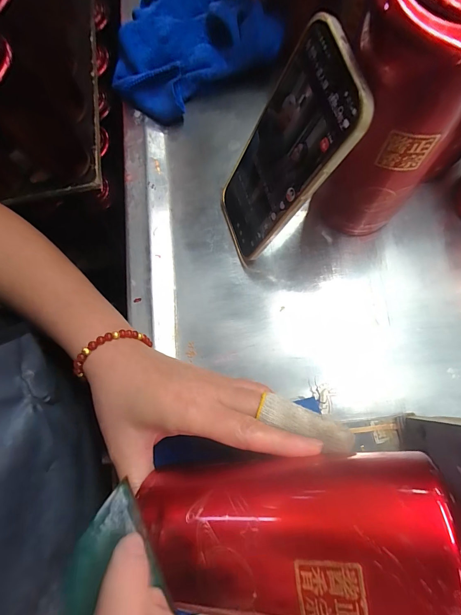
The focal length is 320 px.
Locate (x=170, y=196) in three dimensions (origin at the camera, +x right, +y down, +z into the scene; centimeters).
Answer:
(-5.8, -10.7, 33.2)

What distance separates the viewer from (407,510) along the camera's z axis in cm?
14.1

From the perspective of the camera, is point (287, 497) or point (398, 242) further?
point (398, 242)

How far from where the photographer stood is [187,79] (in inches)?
13.33

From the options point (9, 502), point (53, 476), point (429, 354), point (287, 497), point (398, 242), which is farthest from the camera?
point (398, 242)

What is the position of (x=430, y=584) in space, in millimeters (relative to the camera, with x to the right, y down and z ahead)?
(80, 111, 112)

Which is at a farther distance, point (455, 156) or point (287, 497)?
point (455, 156)

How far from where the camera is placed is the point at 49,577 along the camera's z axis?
0.646 ft

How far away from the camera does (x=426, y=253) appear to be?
0.29 metres

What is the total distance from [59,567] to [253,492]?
0.488ft

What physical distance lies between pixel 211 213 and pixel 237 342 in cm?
13.2

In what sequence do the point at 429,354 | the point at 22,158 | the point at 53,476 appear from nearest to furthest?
the point at 53,476 → the point at 429,354 → the point at 22,158

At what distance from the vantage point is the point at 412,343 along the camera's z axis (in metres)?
0.27

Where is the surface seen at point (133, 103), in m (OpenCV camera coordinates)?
(-0.094, -0.201, 0.345)

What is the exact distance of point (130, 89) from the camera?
0.33m

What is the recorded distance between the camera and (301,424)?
19.1 cm

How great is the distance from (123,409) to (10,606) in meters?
0.12

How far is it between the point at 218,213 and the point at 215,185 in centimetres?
3.1

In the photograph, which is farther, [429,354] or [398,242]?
[398,242]

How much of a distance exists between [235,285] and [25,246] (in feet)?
0.60

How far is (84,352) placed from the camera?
0.23 meters

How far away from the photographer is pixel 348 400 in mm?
270

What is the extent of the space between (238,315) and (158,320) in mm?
73
